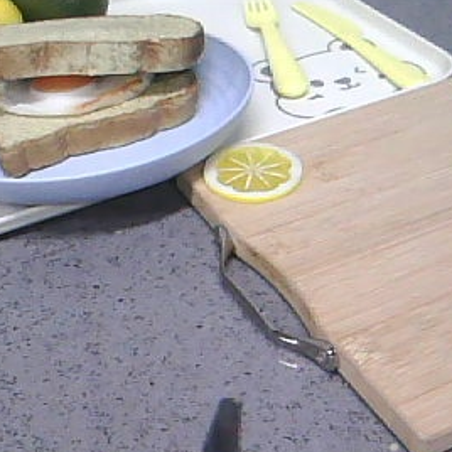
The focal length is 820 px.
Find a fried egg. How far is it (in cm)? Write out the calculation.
Location: (46, 95)
Edge pixels: (2, 98), (140, 93)
Apparent span = √((140 - 2)² + (98 - 93)²) = 138 px
True span ≈ 8.5 cm
Distance = focal length · true span / apparent span = 820 · 8.5 / 138 = 50.5 cm
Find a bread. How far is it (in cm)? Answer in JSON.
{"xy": [107, 44], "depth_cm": 48.4}
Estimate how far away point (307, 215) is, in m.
0.45
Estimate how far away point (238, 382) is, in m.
0.39
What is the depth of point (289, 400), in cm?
37.6
